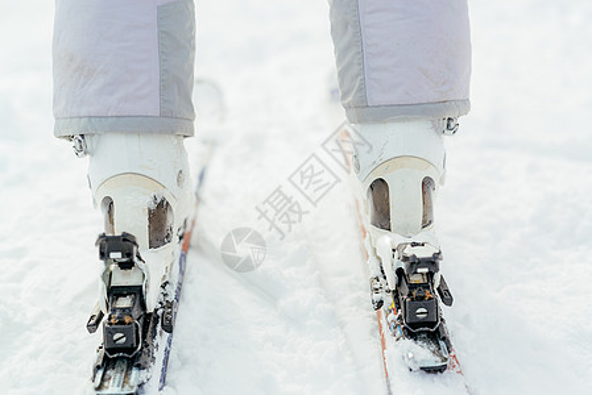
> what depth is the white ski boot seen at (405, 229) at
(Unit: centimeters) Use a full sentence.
From the viewpoint of this photo, the white ski boot seen at (405, 229) is 87.8 centimeters away.
